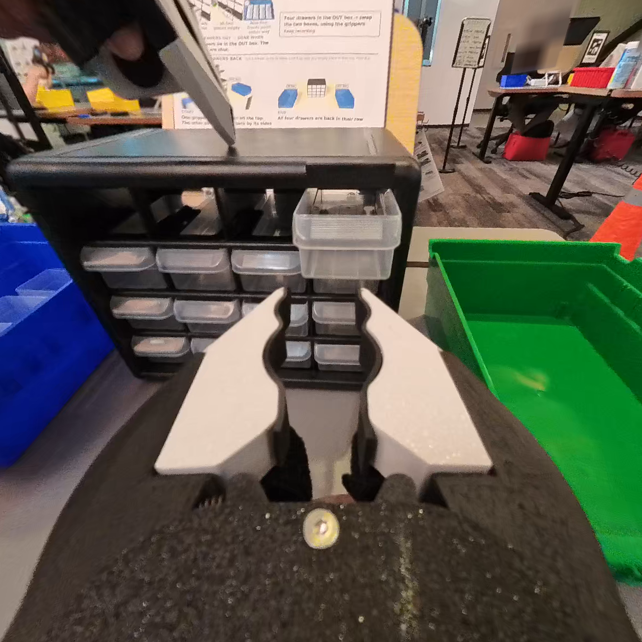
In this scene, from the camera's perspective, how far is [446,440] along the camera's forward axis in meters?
0.067

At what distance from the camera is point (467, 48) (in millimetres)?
2735

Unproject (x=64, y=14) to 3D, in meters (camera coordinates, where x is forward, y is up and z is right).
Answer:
(0.142, 0.142, -0.119)

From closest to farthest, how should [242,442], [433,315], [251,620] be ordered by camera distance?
[251,620]
[242,442]
[433,315]

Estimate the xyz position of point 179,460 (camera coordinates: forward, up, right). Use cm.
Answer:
(6.5, -3.0, -3.0)

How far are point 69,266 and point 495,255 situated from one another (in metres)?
0.423

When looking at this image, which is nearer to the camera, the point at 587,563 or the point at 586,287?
the point at 587,563

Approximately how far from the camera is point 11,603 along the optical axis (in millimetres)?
193

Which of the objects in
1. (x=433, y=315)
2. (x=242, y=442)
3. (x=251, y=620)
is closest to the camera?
(x=251, y=620)

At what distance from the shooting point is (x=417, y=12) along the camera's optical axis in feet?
4.478

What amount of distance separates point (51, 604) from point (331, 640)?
0.042 metres

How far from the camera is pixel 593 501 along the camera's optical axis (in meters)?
0.224

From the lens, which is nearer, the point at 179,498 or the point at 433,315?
the point at 179,498

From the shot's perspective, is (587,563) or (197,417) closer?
(587,563)

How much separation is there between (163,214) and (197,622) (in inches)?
10.89

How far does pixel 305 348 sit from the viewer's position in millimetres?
284

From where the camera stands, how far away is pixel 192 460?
6.4 cm

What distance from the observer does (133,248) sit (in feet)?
0.773

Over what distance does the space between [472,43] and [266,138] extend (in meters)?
3.695

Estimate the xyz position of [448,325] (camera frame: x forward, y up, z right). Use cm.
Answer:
(28.2, -0.5, 12.1)

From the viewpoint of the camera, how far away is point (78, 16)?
144 mm

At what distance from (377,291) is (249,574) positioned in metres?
0.212

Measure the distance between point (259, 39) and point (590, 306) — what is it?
1.740ft
